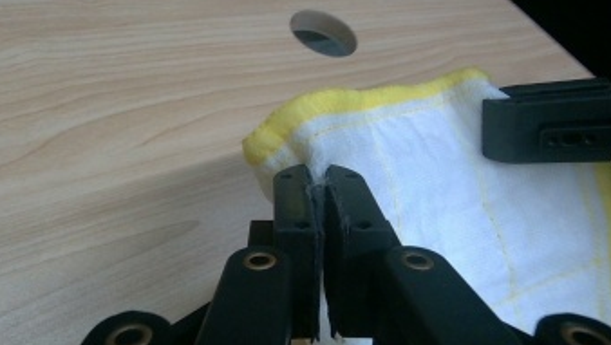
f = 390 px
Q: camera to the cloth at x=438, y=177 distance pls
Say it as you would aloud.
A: Thirteen centimetres
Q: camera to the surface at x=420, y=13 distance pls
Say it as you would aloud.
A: Thirty-four centimetres
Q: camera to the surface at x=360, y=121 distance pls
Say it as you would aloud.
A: Thirteen centimetres
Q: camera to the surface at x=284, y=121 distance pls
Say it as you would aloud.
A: Eleven centimetres
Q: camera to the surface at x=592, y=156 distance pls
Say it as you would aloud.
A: Thirteen centimetres
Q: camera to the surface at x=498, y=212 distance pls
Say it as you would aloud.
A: Fourteen centimetres
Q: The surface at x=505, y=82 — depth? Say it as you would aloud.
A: Thirty-two centimetres
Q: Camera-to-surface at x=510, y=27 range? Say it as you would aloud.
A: Thirty-eight centimetres
